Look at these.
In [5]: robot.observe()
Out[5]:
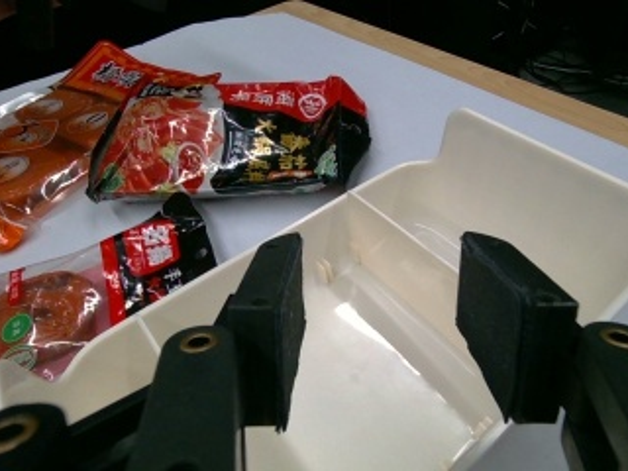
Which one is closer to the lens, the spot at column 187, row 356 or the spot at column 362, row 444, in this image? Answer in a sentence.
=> Between the spot at column 187, row 356 and the spot at column 362, row 444, the one more in the foreground is the spot at column 187, row 356.
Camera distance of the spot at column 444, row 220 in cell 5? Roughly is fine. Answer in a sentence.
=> The spot at column 444, row 220 in cell 5 appears at a camera distance of 27cm.
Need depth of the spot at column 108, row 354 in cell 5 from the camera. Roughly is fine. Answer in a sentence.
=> The z-distance from the camera to the spot at column 108, row 354 in cell 5 is 20cm.
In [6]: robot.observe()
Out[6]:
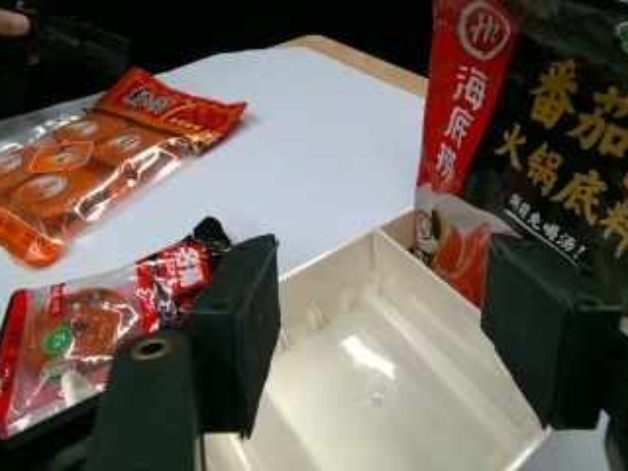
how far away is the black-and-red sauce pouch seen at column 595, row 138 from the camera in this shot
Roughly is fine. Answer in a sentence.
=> The distance from the camera to the black-and-red sauce pouch seen at column 595, row 138 is 14cm.
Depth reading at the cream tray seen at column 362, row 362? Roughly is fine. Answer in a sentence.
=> The depth at the cream tray seen at column 362, row 362 is 25cm.
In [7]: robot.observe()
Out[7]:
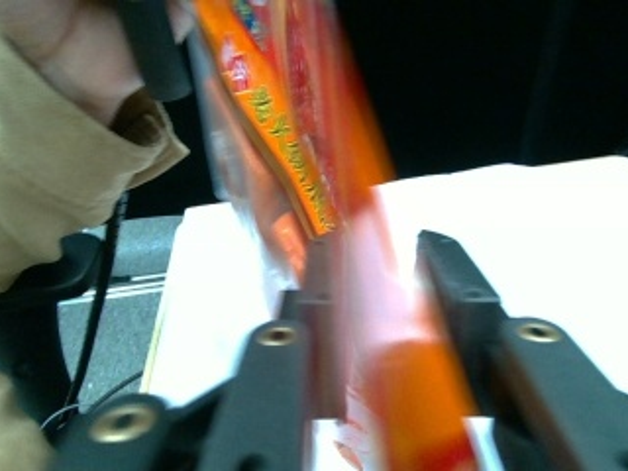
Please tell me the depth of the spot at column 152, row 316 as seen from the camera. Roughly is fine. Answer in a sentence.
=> The depth of the spot at column 152, row 316 is 132cm.
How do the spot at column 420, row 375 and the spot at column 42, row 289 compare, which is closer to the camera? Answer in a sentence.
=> In the depth comparison of the spot at column 420, row 375 and the spot at column 42, row 289, the closer one is the spot at column 420, row 375.
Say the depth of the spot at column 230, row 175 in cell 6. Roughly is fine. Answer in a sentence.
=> The spot at column 230, row 175 in cell 6 has a depth from the camera of 41cm.
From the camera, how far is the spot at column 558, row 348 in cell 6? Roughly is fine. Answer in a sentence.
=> The spot at column 558, row 348 in cell 6 sits 7cm from the camera.
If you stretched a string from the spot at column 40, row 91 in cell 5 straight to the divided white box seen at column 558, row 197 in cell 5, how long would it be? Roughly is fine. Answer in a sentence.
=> The direct distance between the spot at column 40, row 91 in cell 5 and the divided white box seen at column 558, row 197 in cell 5 works out to 50cm.
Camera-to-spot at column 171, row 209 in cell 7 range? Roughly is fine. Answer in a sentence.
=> The depth of the spot at column 171, row 209 in cell 7 is 166cm.
